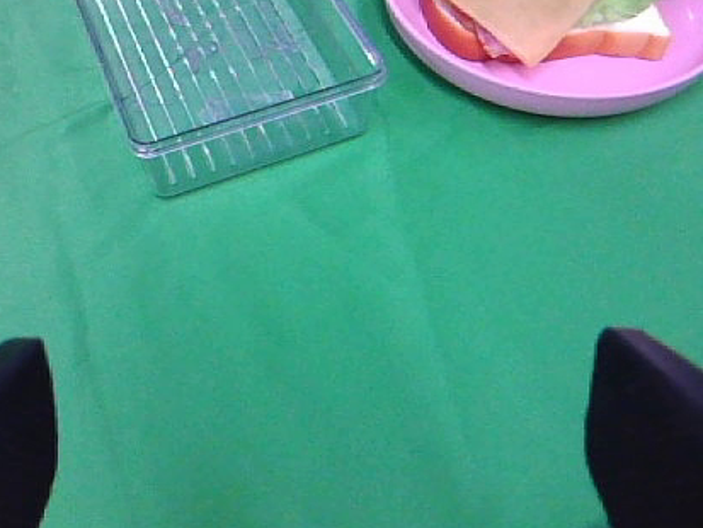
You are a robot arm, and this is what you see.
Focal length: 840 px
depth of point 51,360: 37.9 centimeters
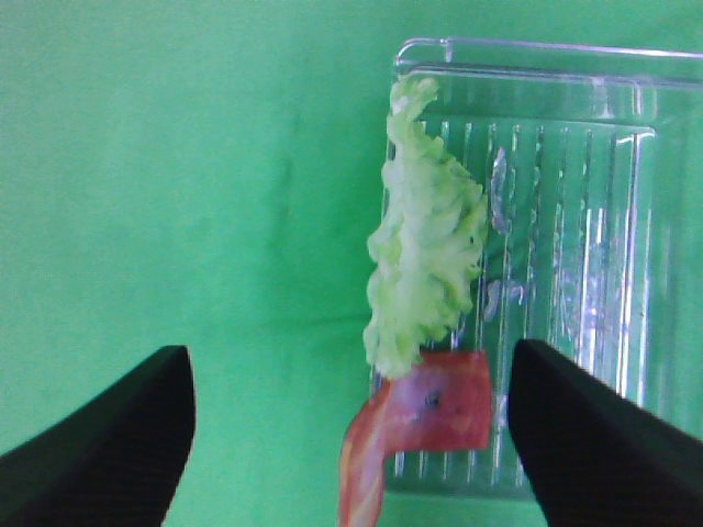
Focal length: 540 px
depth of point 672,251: 24.7 centimeters
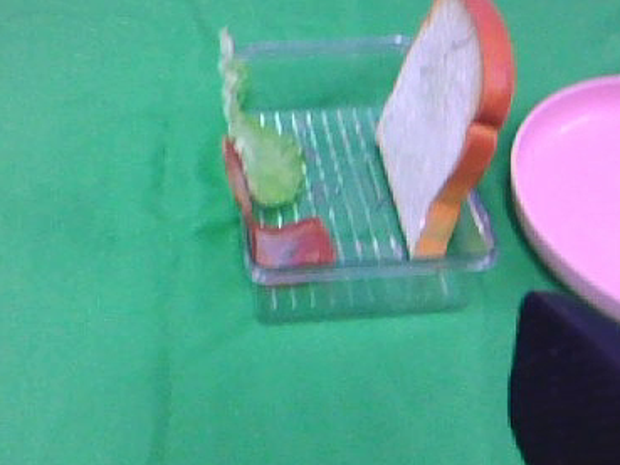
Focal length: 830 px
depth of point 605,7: 69.3 centimeters
